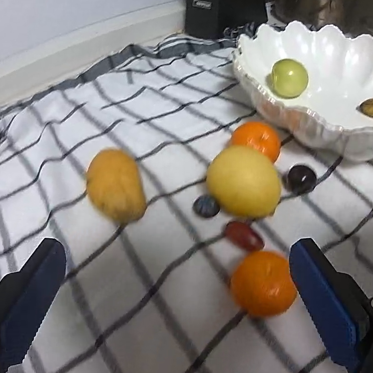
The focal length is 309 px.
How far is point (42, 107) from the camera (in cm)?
37.1
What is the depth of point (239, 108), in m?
0.368
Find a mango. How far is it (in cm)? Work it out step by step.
Position in the image: (116, 185)
Opposite edges: (86, 194), (141, 179)
Apparent size = sqrt((141 - 86)^2 + (194 - 179)^2) = 57 px
Physical size ≈ 4.8 cm
Depth = focal length * physical size / apparent size = 309 * 4.8 / 57 = 26.0 cm
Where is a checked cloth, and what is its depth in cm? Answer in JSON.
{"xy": [131, 328], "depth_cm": 18.6}
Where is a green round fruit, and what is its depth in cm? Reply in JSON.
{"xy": [290, 78], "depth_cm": 34.7}
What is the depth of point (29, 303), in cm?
7.5
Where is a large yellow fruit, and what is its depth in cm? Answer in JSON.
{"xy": [243, 185], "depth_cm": 22.3}
